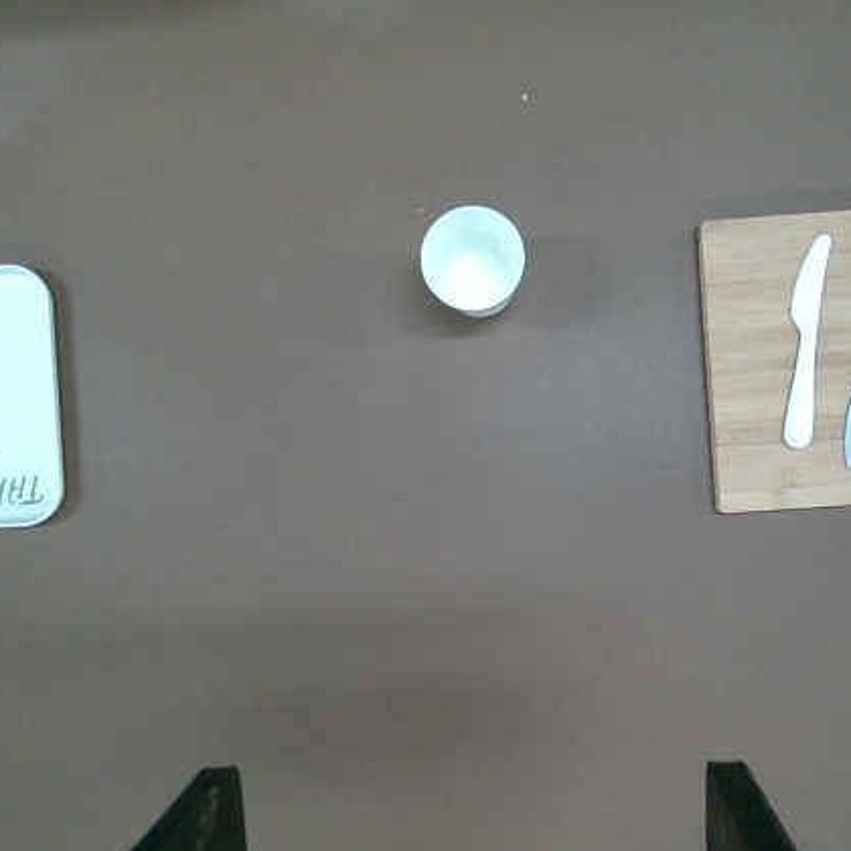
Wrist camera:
(1) Camera-to-cup at (x=473, y=248) range?
Solution: Relative to the camera, the cup at (x=473, y=248) sits at a depth of 62.5 centimetres.
(2) Hey, how wide's the cup at (x=473, y=248)?
Solution: The cup at (x=473, y=248) has a width of 7.9 centimetres.
